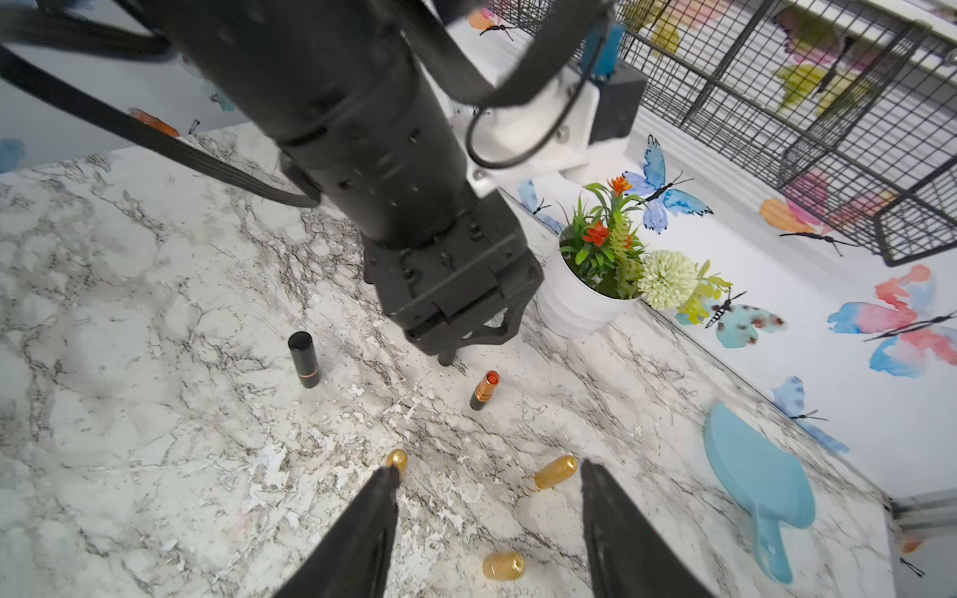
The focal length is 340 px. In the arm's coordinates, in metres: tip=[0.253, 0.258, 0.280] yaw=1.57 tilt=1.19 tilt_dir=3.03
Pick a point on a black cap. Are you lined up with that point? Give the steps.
Black cap: pixel (300, 341)
Where the gripper would land if it went straight down: (396, 567)
Error right in the image: about -0.117 m
Error up in the image: about 0.142 m
Image right, in the arm's axes = (cos(yaw), sin(yaw)) = (cos(1.57), sin(1.57)) = (0.001, 1.000)
Image up, in the arm's axes = (-sin(yaw), cos(yaw)) = (-1.000, 0.001)
Move = error right * image right + error up * image up = -0.117 * (0.001, 1.000) + 0.142 * (-1.000, 0.001) = (-0.142, -0.117) m
Target = tip + move = (0.253, 0.258) + (-0.142, -0.117) = (0.111, 0.141) m
Length of the move = sqrt((-0.142)^2 + (-0.117)^2) = 0.184 m
Lined up (within 0.02 m)? 0.184 >= 0.02, so no
